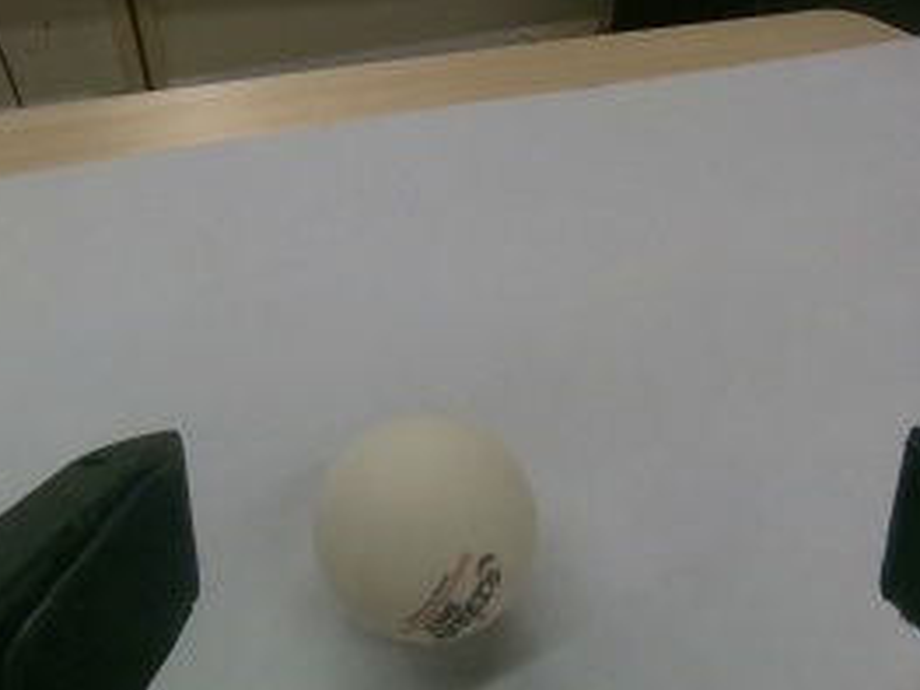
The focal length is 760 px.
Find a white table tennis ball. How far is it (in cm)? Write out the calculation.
Location: (425, 523)
Edges: (426, 415), (426, 642)
Span in pixels = 642 - 415 = 227 px
True span ≈ 3.8 cm
Depth = focal length · true span / span in pixels = 760 · 3.8 / 227 = 12.7 cm
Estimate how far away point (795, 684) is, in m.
0.14
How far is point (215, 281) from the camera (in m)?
0.21
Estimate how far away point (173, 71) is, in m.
1.28
